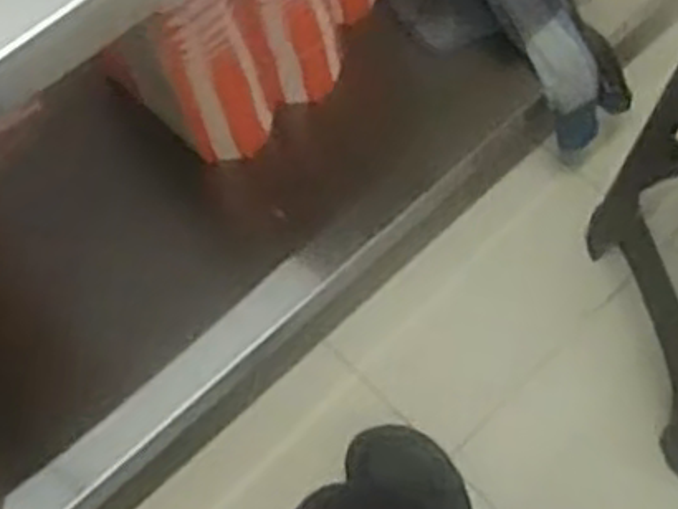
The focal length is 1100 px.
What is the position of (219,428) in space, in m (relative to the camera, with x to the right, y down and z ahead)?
(-0.136, 0.196, 1.270)

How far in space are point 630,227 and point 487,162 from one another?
0.596 ft

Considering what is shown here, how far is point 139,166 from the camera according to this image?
1.29 metres

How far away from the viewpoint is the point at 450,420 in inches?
52.37

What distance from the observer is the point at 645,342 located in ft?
4.28

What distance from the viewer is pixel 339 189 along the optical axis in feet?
4.09

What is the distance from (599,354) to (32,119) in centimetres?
73.2

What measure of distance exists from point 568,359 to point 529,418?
0.275 feet

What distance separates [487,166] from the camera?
4.291ft

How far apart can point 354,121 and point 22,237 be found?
0.42 m

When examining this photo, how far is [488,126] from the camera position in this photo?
4.163 feet

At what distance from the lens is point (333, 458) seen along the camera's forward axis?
4.262 feet

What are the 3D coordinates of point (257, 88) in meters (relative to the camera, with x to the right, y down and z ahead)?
(-0.093, -0.189, 1.229)

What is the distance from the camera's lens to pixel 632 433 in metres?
1.28

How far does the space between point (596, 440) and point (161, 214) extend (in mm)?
569

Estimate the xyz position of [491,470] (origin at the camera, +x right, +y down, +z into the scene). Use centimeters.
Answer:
(17.8, 24.9, 130.6)

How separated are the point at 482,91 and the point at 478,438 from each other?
1.343 ft

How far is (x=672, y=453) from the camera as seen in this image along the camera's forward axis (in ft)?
4.08
